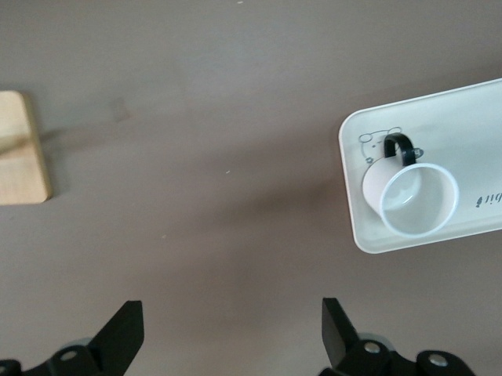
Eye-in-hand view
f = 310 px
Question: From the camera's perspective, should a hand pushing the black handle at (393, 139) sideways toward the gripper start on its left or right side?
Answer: right

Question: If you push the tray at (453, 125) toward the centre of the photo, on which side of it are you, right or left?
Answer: right

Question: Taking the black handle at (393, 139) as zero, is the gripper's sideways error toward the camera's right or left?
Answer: left

